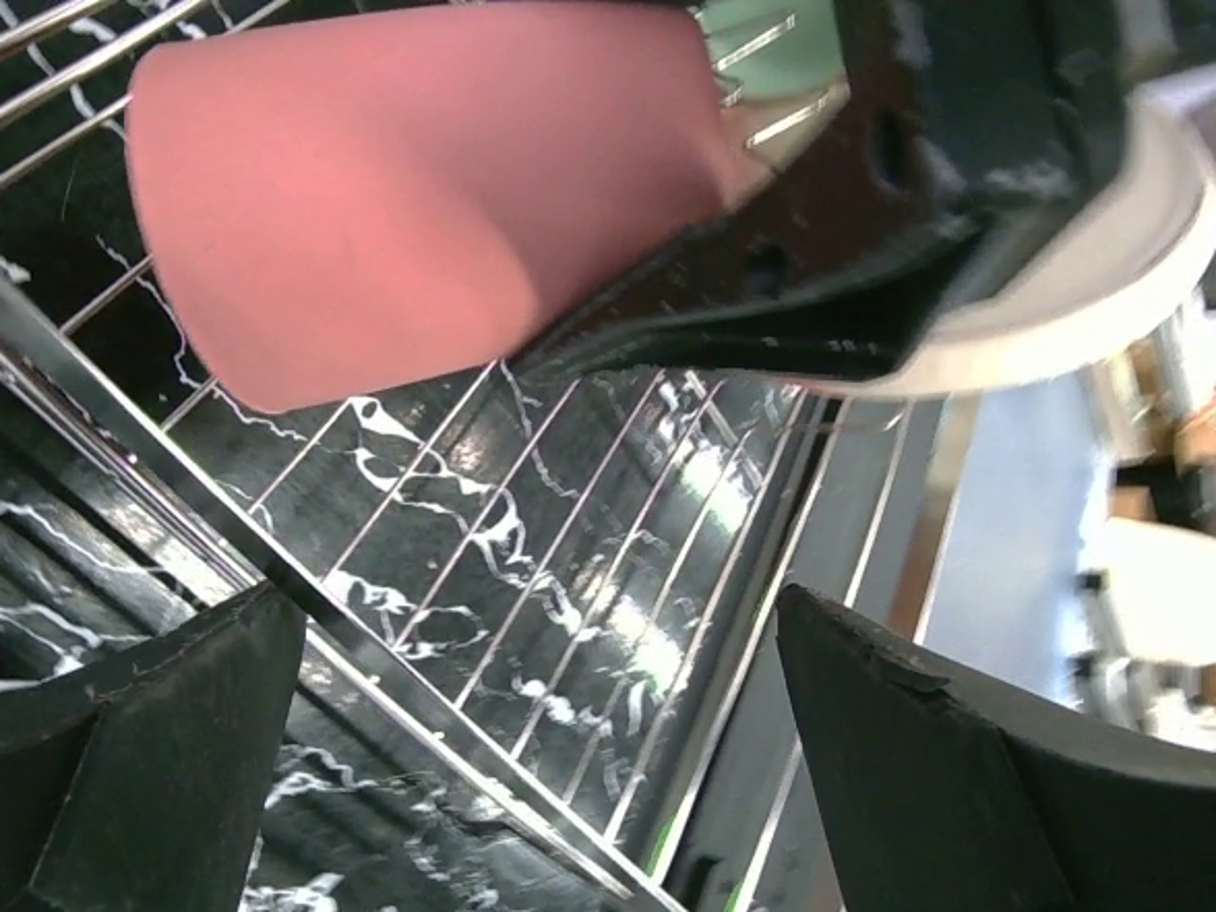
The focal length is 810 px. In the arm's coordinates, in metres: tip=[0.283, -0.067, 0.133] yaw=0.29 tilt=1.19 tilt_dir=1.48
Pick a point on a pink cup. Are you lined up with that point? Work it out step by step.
Pink cup: at (389, 197)
Where the gripper would land if it went straight down: (262, 618)
Error right in the image ~ -0.034 m (as if seen from straight overhead; perspective puts the point's pixel right of the landing spot)
Error up in the image ~ 0.070 m
Image right, in the arm's axes = (cos(yaw), sin(yaw)) = (cos(0.29), sin(0.29)) = (0.958, 0.286)
Image up, in the arm's axes = (-sin(yaw), cos(yaw)) = (-0.286, 0.958)
Move = error right * image right + error up * image up = -0.034 * (0.958, 0.286) + 0.070 * (-0.286, 0.958) = (-0.053, 0.057) m
Goal = tip + move = (0.283, -0.067) + (-0.053, 0.057) = (0.230, -0.010) m
Distance to move = sqrt((-0.053)**2 + 0.057**2) = 0.078 m
Lined up (within 0.02 m)? 0.078 >= 0.02, so no
